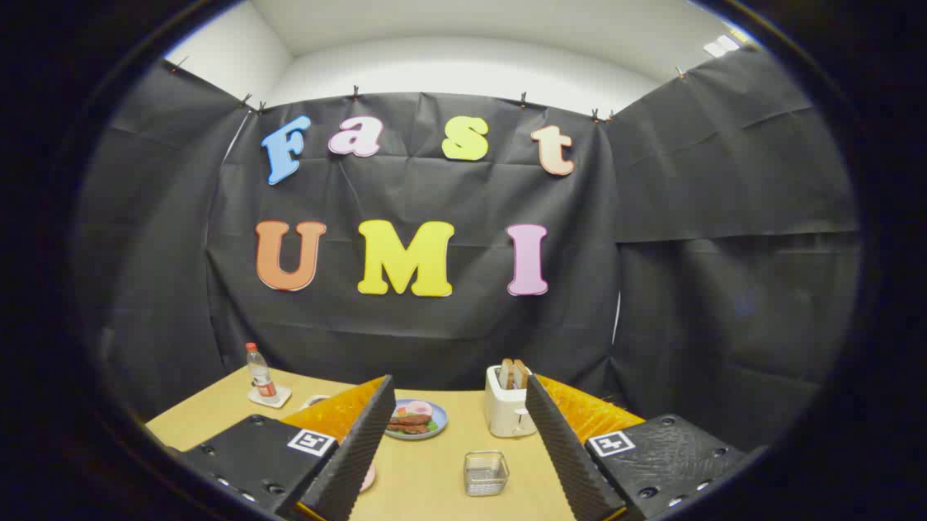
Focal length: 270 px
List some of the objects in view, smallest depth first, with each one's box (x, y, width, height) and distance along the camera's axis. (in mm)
1. white toaster: [484, 365, 53, 73], 507 mm
2. plastic bottle: [246, 342, 34, 60], 507 mm
3. orange letter U: [256, 221, 71, 70], 878 mm
4. blue letter F: [261, 115, 50, 70], 901 mm
5. yellow letter M: [357, 220, 97, 77], 974 mm
6. pink letter I: [506, 224, 42, 72], 986 mm

